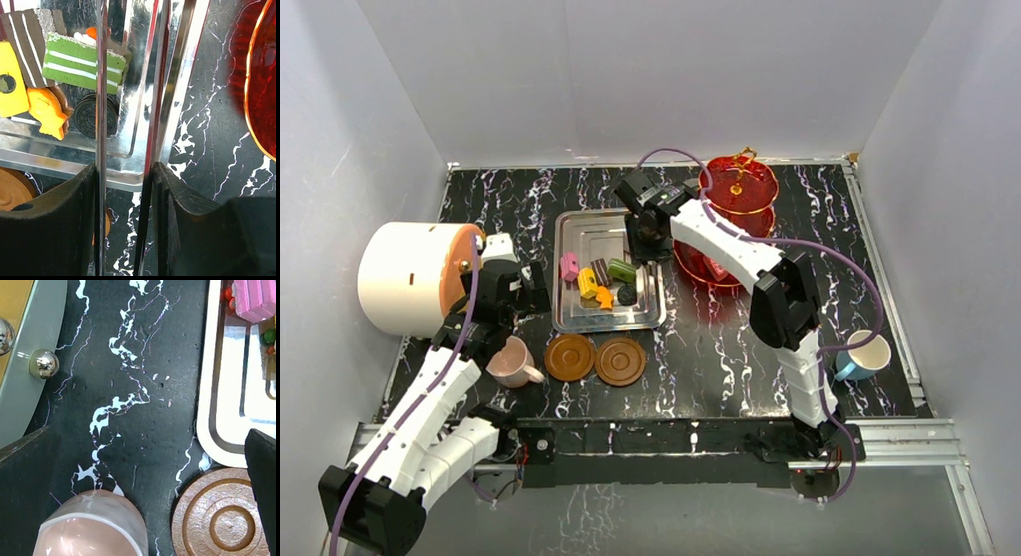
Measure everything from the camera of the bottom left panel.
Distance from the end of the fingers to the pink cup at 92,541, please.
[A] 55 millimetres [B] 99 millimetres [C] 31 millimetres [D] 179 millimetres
D
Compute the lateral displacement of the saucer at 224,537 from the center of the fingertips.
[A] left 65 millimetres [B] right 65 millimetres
B
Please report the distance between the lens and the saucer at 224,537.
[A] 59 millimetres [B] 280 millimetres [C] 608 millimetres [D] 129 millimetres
B
